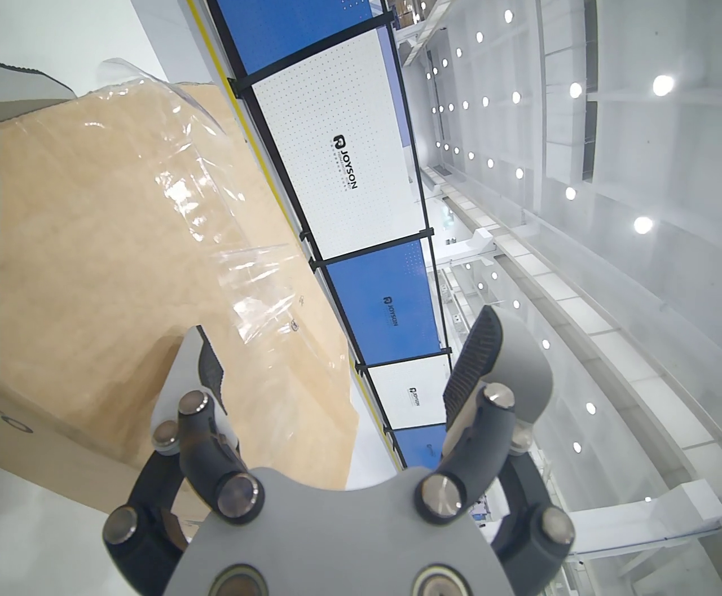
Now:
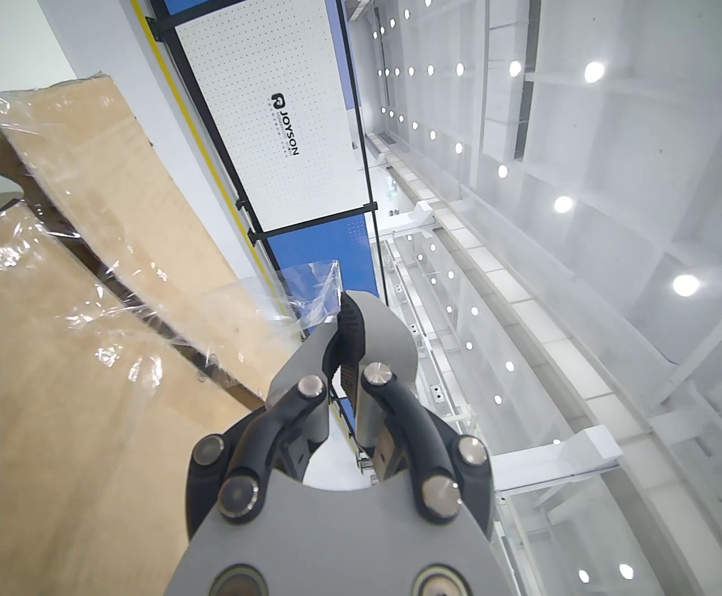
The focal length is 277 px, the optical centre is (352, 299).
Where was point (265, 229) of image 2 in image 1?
[325, 257]
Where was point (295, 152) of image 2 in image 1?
[354, 186]
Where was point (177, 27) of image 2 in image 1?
[253, 85]
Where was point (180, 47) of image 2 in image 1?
[256, 102]
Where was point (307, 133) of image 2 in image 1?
[365, 168]
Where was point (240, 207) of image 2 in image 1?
[303, 238]
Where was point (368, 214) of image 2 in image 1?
[424, 241]
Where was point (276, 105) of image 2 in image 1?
[337, 145]
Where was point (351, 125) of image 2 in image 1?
[407, 160]
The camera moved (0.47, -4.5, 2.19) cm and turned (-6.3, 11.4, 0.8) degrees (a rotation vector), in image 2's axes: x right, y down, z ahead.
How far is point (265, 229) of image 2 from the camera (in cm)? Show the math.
Match in image 1: (325, 257)
Lens distortion: small
With the camera's turn undone = (325, 257) rotated by (6.3, -11.4, -0.8) degrees = (265, 223)
Disparity in y = 223 - 229 = -6 px, too small to triangulate
Depth: about 253.4 cm
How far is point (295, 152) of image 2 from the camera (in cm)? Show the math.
Match in image 1: (354, 186)
Lens distortion: small
With the camera's turn undone = (354, 186) rotated by (6.3, -11.4, -0.8) degrees = (295, 146)
Disparity in y = 146 - 152 = -6 px, too small to triangulate
Depth: about 211.3 cm
